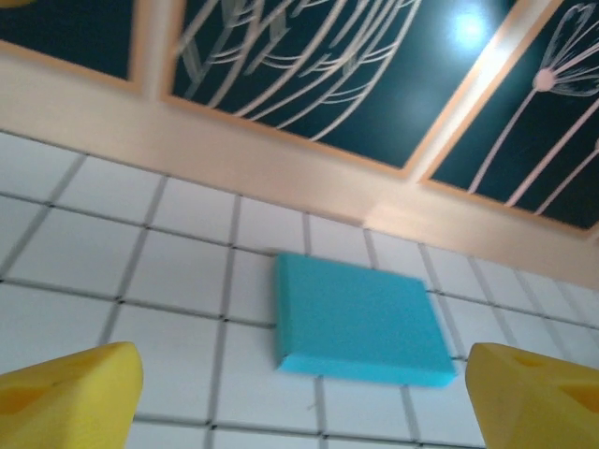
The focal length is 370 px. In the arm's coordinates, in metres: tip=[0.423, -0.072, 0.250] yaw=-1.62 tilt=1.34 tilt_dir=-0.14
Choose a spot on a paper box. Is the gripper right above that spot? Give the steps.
Paper box: at (357, 321)
Where the gripper would land: below the image
Error right in the image ≈ 0.146 m
Error up in the image ≈ 0.184 m
Image right, in the arm's axes = (cos(yaw), sin(yaw)) = (cos(-1.62), sin(-1.62)) = (-0.049, -0.999)
Image up, in the arm's axes = (-sin(yaw), cos(yaw)) = (0.999, -0.049)
Move = error right * image right + error up * image up = 0.146 * (-0.049, -0.999) + 0.184 * (0.999, -0.049) = (0.177, -0.155) m
Goal = tip + move = (0.423, -0.072) + (0.177, -0.155) = (0.600, -0.227) m
Length of the move = sqrt(0.177^2 + (-0.155)^2) = 0.235 m
Lined up (within 0.02 m)? 0.235 >= 0.02, so no
